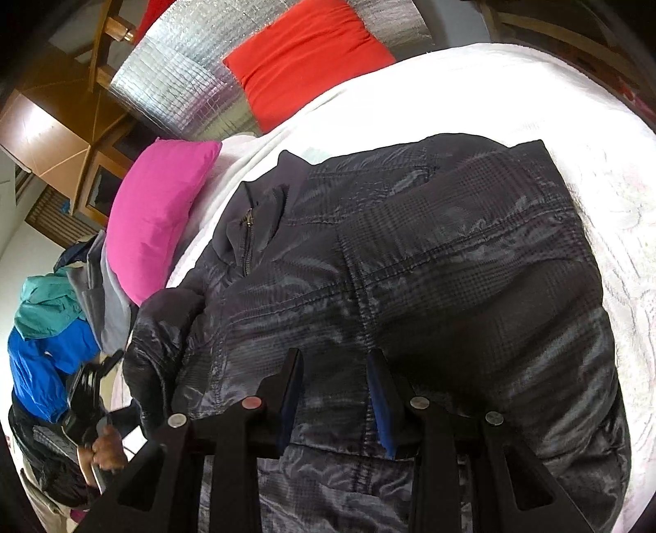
[request] Which lies at a shorter distance from the camera: the spot at pixel (182,276) or the spot at pixel (190,104)? Use a full sentence.
[reply] When the spot at pixel (182,276) and the spot at pixel (190,104) are compared by distance to the camera, the closer is the spot at pixel (182,276).
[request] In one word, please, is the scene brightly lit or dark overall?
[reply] Bright
[request] I'd like the distance from the camera to the pink pillow seen at (160,213). (in centimetres) Use a full sentence.
[reply] The camera's distance to the pink pillow seen at (160,213) comes out to 38.0 cm.
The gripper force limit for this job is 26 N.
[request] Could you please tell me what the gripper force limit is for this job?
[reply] The gripper force limit is 26 N.
[request] For the spot at pixel (274,240) and the spot at pixel (254,433), whose distance to the camera is larger? Use a full sentence.
[reply] Of the spot at pixel (274,240) and the spot at pixel (254,433), the more remote from the camera is the spot at pixel (274,240).
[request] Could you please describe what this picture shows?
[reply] A dark quilted jacket lies on a white-covered bed with black gripper jaws in front of it, while pink and red pillows, a pile of clothes and wooden furniture appear around it.
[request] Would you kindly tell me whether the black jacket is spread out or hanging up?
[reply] The black jacket is spread out on the bed.
